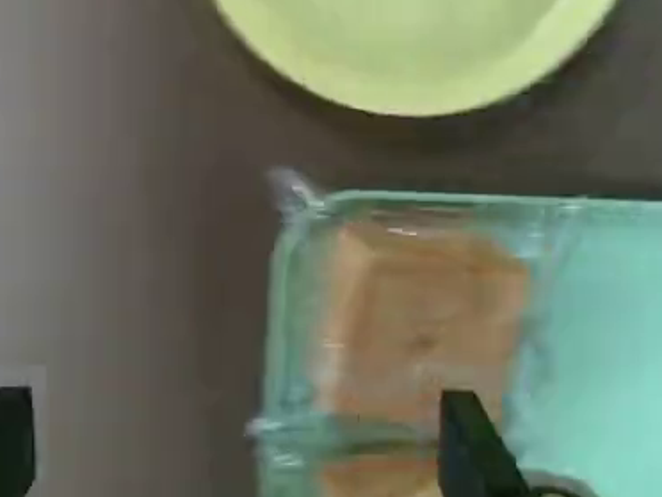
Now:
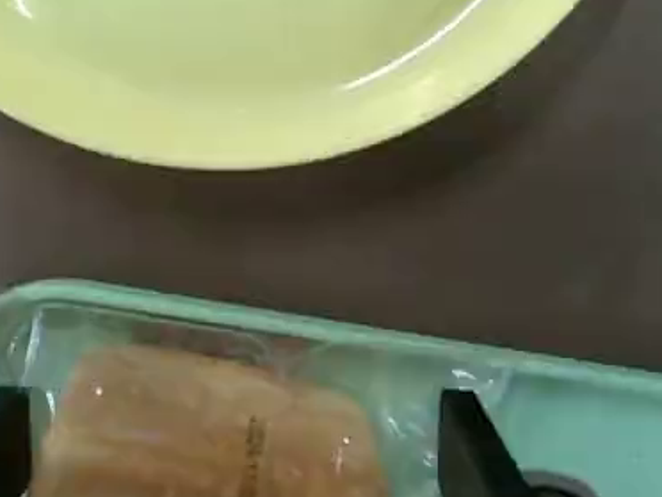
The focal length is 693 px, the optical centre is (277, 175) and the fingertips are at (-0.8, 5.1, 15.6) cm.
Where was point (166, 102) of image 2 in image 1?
[389, 81]
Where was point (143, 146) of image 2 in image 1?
[379, 106]
